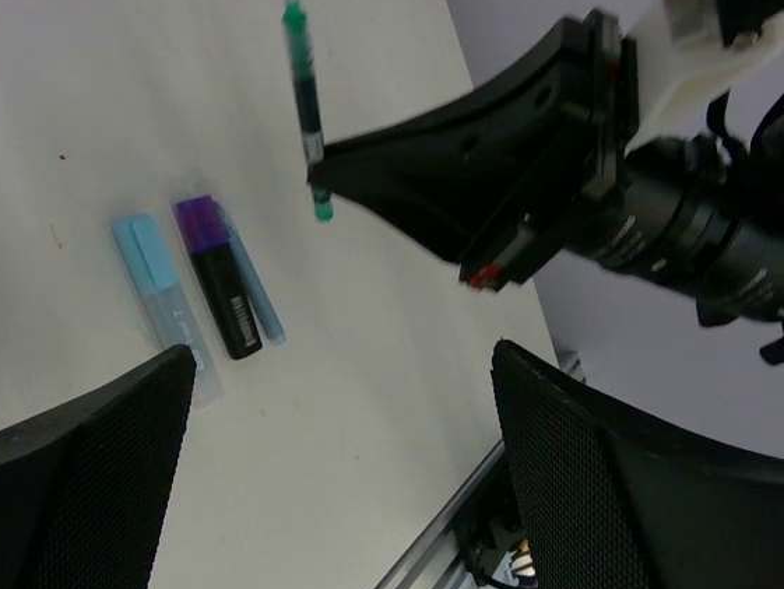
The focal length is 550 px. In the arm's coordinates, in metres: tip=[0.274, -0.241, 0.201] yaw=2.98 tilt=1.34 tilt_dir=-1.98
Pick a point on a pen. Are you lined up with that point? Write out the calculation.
Pen: at (295, 20)
Going straight down, the gripper lands at: (66, 412)
Gap right in the picture ≈ -0.006 m, ignoring height (the point only appears right of the landing spot because of the viewpoint)
Gap up in the picture ≈ 0.125 m
Picture right, in the arm's axes = (cos(yaw), sin(yaw)) = (cos(2.98), sin(2.98)) = (-0.987, 0.161)
Picture up, in the arm's axes = (-sin(yaw), cos(yaw)) = (-0.161, -0.987)
Move = gap right * picture right + gap up * picture up = -0.006 * (-0.987, 0.161) + 0.125 * (-0.161, -0.987) = (-0.014, -0.124) m
Goal = tip + move = (0.274, -0.241) + (-0.014, -0.124) = (0.260, -0.365) m
Length of the move = sqrt((-0.014)^2 + (-0.124)^2) = 0.125 m
Lined up (within 0.02 m)? 0.125 >= 0.02, so no
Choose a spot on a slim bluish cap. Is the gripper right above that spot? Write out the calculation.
Slim bluish cap: at (139, 239)
Going straight down, the gripper lands at: (66, 412)
Gap right in the picture ≈ 0.017 m
Gap up in the picture ≈ 0.095 m
Picture right, in the arm's axes = (cos(yaw), sin(yaw)) = (cos(2.98), sin(2.98)) = (-0.987, 0.161)
Picture up, in the arm's axes = (-sin(yaw), cos(yaw)) = (-0.161, -0.987)
Move = gap right * picture right + gap up * picture up = 0.017 * (-0.987, 0.161) + 0.095 * (-0.161, -0.987) = (-0.032, -0.091) m
Goal = tip + move = (0.274, -0.241) + (-0.032, -0.091) = (0.242, -0.332) m
Length of the move = sqrt((-0.032)^2 + (-0.091)^2) = 0.096 m
Lined up (within 0.02 m)? 0.096 >= 0.02, so no
